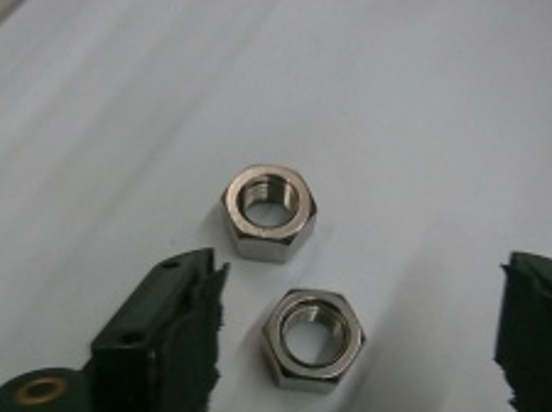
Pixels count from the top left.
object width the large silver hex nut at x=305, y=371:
2.2 centimetres.
